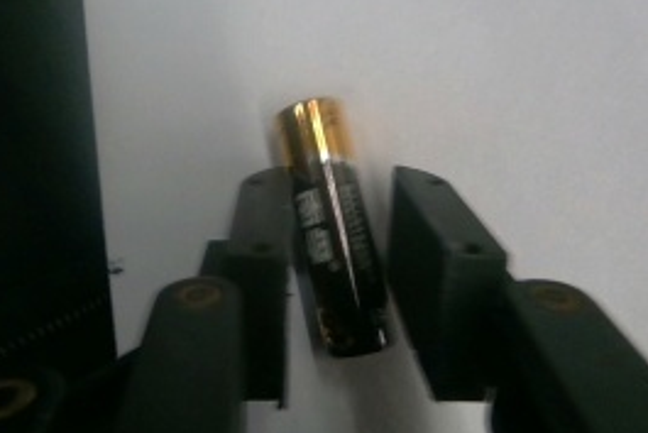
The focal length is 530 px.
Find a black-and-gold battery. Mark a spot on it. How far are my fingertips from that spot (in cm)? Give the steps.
Where the fingertips would meet: at (332, 221), depth: about 11.2 cm
Black-and-gold battery: at (338, 255), depth: about 9.2 cm
Forward = object depth - fingertip depth = 9.2 - 11.2 = -2.0 cm
Right of the fingertips: about 0.0 cm
Down from the fingertips: about 0.5 cm
Total distance = sqrt(forward^2 + right^2 + down^2) = sqrt((-2.0)^2 + 0.0^2 + 0.5^2) = 2.1 cm
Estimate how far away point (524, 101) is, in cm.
11.6
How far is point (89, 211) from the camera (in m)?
0.12
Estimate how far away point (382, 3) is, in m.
0.12
